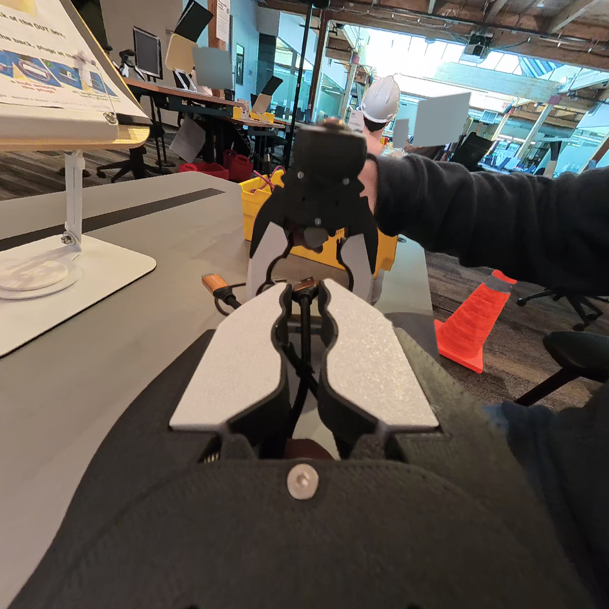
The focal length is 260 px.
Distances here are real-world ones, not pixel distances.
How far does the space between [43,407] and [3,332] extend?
4.14 inches

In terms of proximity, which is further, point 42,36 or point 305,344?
point 42,36

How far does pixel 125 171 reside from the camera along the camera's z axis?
8.100ft

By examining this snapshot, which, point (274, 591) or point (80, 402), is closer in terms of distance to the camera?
point (274, 591)

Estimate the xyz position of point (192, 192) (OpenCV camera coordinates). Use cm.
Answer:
(-29.6, -29.5, 67.3)

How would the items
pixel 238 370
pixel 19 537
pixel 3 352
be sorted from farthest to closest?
pixel 3 352
pixel 19 537
pixel 238 370

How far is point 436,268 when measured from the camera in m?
2.389

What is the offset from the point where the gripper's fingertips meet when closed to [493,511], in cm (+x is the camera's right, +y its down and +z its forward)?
(3.5, 4.9, -9.4)

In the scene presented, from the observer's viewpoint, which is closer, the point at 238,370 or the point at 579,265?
the point at 238,370

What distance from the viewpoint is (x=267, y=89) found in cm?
313.1

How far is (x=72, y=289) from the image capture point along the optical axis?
11.93 inches

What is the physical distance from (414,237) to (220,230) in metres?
0.370

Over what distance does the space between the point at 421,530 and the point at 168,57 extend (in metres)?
2.977

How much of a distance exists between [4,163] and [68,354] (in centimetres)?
365.2

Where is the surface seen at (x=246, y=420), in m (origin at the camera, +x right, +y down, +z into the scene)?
(-0.015, 0.029, 0.065)

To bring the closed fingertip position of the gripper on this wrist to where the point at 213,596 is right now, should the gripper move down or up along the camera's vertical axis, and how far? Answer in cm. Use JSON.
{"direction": "down", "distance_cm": 5.2}

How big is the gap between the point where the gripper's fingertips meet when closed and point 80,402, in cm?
21.5

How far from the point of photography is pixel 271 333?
9.1cm

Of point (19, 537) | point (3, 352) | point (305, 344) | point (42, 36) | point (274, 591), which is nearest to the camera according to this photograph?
point (274, 591)

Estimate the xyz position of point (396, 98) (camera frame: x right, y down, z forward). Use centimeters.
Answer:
(50.3, -112.5, 139.5)

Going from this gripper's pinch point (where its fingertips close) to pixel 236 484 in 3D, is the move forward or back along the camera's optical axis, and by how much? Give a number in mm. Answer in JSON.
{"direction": "back", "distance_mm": 94}

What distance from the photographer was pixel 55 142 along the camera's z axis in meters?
0.239

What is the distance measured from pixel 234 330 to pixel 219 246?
41.0 cm

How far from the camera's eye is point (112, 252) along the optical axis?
37.8cm

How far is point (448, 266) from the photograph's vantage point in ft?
8.235

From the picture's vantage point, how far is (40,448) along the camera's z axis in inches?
7.08

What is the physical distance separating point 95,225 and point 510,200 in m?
0.622
